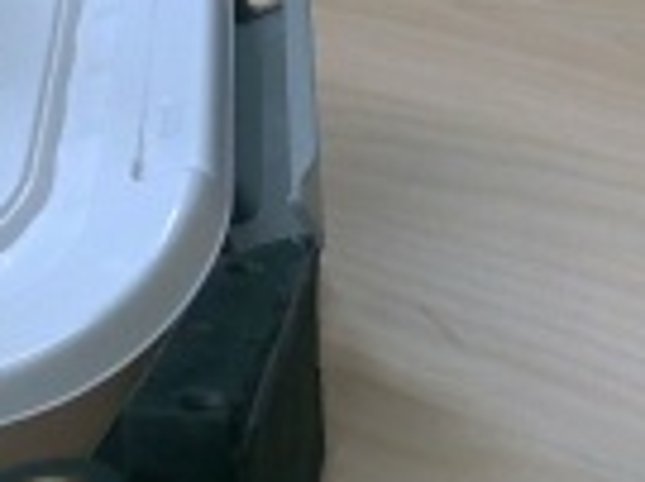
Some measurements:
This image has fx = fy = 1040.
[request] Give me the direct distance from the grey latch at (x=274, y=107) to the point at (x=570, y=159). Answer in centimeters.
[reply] 13.8 cm.
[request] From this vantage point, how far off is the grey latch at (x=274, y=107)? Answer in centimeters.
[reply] 24.8 cm.
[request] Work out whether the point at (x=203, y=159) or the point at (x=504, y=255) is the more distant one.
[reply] The point at (x=504, y=255).
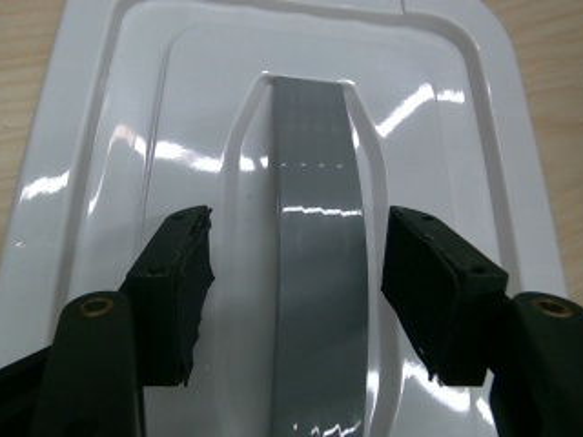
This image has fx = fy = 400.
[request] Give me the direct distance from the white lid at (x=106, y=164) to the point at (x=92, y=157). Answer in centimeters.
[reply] 0.5 cm.
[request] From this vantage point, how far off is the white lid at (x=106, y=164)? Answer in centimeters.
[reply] 12.9 cm.
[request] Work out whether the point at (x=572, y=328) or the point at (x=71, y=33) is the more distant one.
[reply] The point at (x=71, y=33).
